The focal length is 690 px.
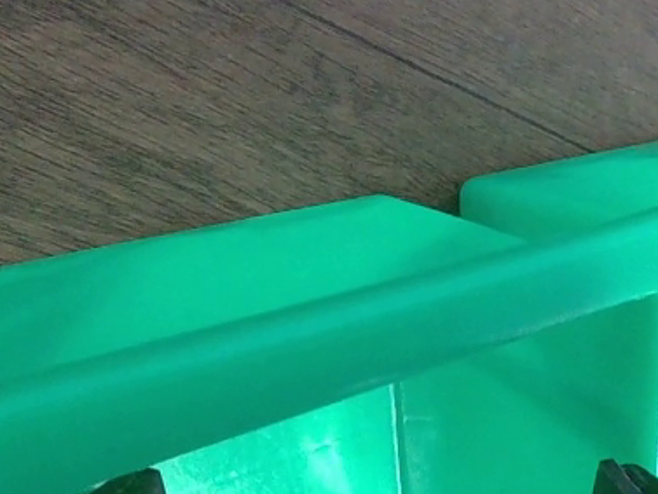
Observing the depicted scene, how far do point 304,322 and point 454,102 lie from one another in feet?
0.34

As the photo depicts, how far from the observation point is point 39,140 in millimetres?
125

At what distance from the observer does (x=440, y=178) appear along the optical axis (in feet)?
0.53

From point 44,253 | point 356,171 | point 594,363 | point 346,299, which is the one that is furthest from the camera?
point 356,171

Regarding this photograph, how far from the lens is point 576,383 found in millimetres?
108

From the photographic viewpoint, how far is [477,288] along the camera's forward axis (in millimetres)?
74

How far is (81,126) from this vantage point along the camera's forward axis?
0.13 metres

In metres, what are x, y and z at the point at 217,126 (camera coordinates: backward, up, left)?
(-0.137, 0.024, 0.022)

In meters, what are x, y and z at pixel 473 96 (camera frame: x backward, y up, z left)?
(-0.161, 0.036, -0.035)

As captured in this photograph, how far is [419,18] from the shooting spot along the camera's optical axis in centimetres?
15.0

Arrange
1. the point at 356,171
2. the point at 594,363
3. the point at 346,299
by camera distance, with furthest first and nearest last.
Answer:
the point at 356,171 → the point at 594,363 → the point at 346,299

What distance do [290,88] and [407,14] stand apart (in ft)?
0.10

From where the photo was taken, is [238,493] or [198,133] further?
[238,493]

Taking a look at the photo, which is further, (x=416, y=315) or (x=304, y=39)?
(x=304, y=39)

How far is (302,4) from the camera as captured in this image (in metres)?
0.14

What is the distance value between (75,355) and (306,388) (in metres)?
0.03

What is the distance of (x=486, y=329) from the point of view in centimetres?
7.6

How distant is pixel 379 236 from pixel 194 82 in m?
0.05

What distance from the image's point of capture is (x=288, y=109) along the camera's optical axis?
0.14 m

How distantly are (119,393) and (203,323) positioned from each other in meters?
0.02

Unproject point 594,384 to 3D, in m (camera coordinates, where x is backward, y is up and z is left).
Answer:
(-0.105, -0.022, -0.042)

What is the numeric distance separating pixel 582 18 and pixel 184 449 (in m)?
0.15

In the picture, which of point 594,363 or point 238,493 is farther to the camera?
point 238,493
